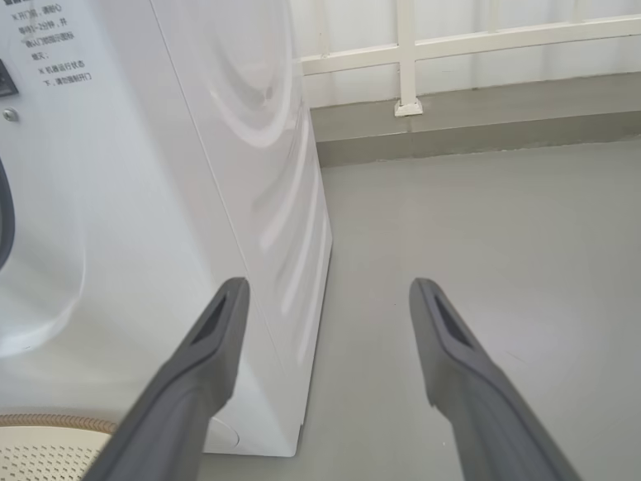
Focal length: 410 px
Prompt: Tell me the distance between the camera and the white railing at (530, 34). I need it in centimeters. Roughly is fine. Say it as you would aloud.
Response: Ninety-four centimetres

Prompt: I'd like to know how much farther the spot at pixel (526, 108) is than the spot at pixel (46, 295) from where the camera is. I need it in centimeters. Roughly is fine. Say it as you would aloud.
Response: Sixty-five centimetres

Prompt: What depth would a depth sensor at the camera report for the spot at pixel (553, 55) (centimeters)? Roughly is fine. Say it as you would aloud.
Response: One hundred five centimetres

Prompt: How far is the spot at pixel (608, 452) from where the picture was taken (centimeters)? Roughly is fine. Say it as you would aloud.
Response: Forty-one centimetres

